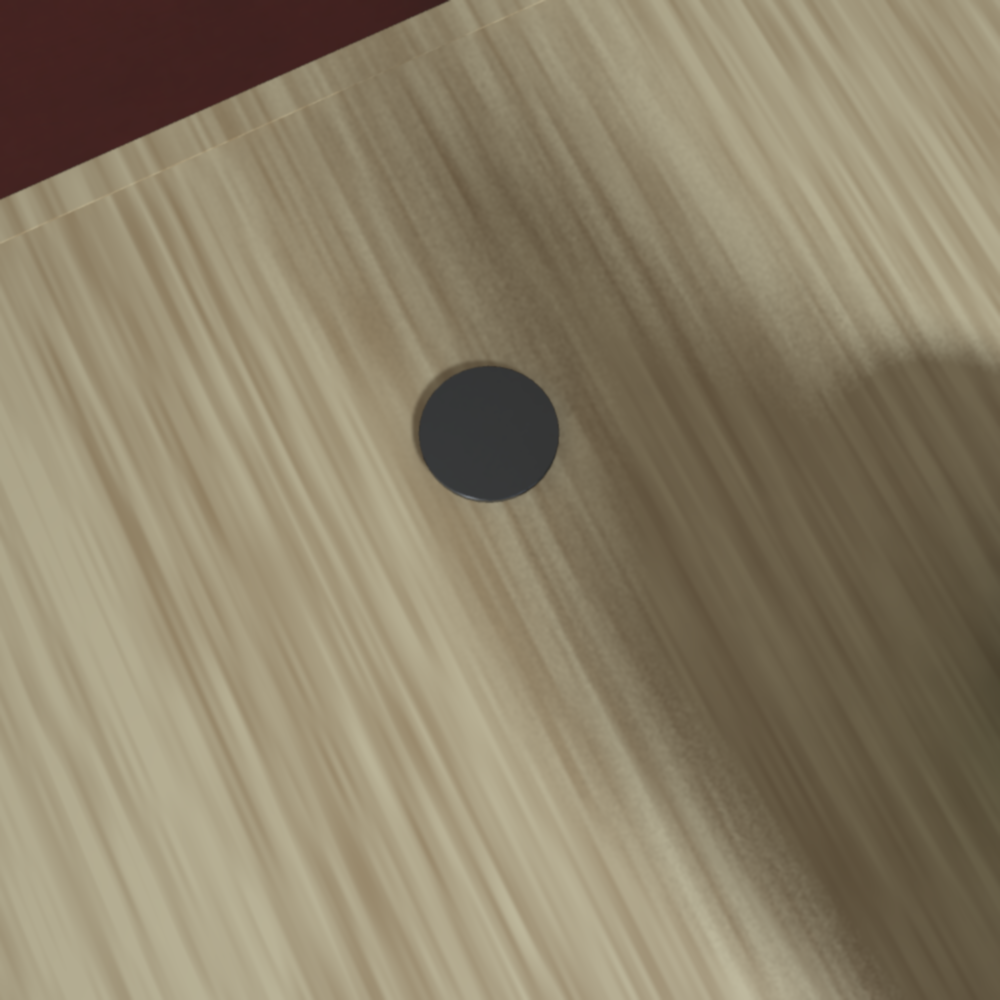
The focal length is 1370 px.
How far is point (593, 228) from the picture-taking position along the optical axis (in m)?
0.26

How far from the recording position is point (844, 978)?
225 mm

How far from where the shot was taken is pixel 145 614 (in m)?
0.24

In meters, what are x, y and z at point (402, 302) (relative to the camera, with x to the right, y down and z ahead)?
(-0.018, -0.037, 0.253)

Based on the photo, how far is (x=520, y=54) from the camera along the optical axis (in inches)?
10.47

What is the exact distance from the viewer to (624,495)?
24.5cm

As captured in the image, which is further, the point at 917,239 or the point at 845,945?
the point at 917,239

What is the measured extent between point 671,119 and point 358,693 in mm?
124

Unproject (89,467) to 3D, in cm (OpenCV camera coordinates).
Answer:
(-7.4, -0.6, 24.6)

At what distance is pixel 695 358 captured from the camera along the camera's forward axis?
0.823 feet

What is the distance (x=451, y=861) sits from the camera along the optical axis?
0.23m

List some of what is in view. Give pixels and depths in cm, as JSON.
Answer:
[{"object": "coin", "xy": [489, 434], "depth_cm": 24.5}]

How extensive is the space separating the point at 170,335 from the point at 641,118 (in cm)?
9.8

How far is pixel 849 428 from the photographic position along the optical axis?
0.25 meters

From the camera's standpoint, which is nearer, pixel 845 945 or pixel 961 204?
pixel 845 945

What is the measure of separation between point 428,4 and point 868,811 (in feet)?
2.29

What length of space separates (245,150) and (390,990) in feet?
0.51
